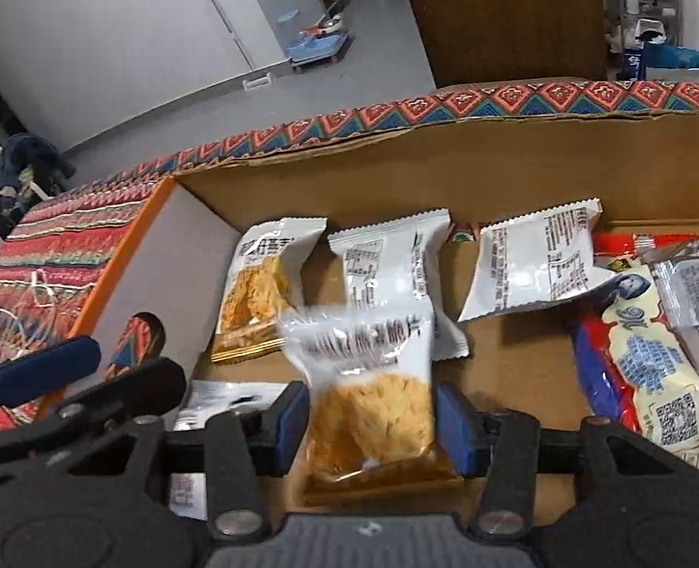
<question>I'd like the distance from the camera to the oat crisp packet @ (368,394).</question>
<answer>roughly 164mm</answer>
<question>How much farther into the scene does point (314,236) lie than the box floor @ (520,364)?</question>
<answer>roughly 66mm</answer>
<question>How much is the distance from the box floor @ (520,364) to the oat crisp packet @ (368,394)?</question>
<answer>roughly 64mm</answer>
